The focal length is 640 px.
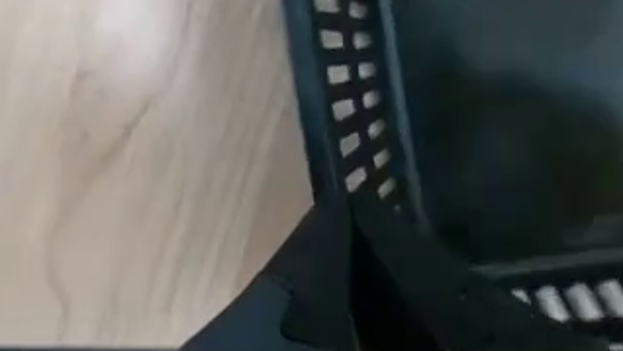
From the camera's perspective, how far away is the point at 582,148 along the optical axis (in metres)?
0.16

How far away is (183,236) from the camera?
138 mm

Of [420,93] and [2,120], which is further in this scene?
[420,93]

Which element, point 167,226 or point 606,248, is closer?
point 167,226

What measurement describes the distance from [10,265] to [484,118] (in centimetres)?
11.3

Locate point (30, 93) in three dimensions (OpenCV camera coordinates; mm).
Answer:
(-58, -17, 125)

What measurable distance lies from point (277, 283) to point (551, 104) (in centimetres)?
11.1

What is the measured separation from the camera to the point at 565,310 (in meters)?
0.16

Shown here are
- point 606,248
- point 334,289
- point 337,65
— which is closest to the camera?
point 334,289

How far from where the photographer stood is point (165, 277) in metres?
0.14

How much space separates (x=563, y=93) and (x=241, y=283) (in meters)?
0.09

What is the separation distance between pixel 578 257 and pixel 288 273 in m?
0.11

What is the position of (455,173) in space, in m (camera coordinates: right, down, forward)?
(0.035, -0.001, 0.160)

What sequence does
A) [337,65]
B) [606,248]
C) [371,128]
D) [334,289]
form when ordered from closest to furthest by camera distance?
[334,289] → [337,65] → [371,128] → [606,248]

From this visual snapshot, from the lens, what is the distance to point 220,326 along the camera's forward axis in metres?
0.06

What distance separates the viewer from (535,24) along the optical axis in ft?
0.51

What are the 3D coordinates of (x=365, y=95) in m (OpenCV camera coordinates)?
(0.012, -0.018, 0.141)

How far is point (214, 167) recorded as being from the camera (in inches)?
5.50

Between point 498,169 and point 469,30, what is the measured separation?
3.5 centimetres

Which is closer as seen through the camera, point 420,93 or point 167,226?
point 167,226

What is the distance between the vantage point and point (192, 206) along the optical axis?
138 millimetres

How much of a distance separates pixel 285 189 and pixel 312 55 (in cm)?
4.9

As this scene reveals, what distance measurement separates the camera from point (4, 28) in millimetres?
123
